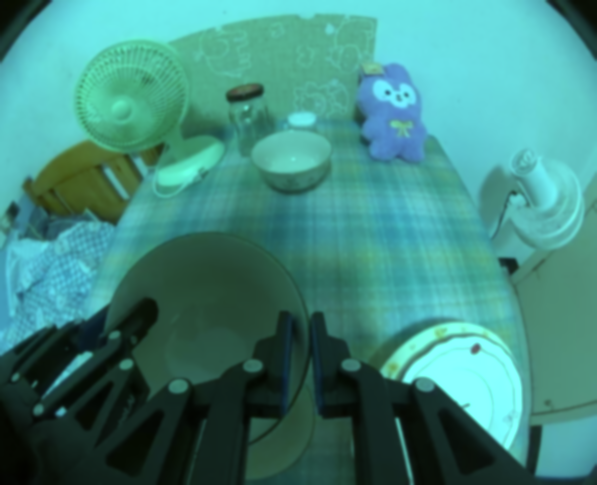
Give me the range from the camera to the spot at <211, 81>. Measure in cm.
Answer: 43.4 cm
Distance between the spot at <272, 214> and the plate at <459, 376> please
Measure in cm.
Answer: 33.6 cm
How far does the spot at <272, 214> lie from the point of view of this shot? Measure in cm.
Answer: 36.5 cm
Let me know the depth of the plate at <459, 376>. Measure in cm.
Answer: 18.0 cm
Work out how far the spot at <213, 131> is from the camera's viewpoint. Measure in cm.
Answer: 53.9 cm
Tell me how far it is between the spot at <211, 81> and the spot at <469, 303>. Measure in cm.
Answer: 65.0 cm
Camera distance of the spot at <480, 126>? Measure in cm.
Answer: 44.8 cm
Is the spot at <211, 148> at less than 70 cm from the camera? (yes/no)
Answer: Yes
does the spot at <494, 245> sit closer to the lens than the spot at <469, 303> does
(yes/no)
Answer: No
